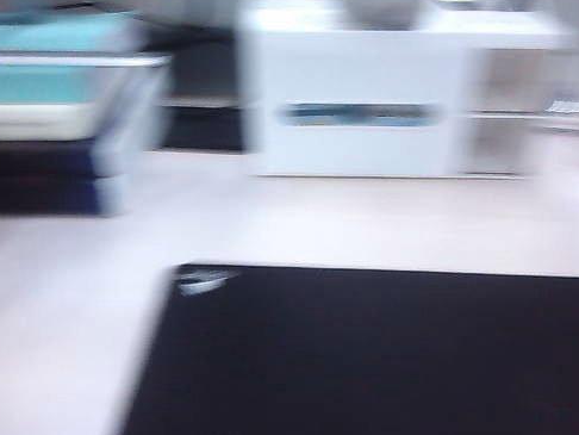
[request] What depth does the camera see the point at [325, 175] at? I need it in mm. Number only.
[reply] 475
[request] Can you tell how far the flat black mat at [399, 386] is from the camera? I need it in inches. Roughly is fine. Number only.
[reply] 11
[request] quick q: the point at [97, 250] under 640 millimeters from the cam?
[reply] yep
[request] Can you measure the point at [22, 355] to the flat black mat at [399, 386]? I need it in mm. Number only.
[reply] 200
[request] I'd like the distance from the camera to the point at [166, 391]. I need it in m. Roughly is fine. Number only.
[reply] 0.26
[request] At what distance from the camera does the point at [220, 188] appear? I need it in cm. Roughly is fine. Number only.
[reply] 45
